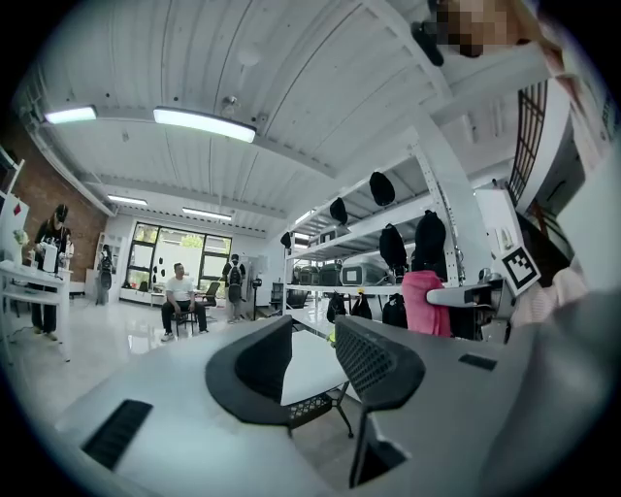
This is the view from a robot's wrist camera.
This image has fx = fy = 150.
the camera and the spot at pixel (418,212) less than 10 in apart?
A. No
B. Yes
A
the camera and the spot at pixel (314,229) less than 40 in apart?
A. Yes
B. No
B
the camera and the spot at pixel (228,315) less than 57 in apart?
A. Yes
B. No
B
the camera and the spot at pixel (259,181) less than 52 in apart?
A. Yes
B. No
B
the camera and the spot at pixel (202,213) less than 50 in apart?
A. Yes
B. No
B
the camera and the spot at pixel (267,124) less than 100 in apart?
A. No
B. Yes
B
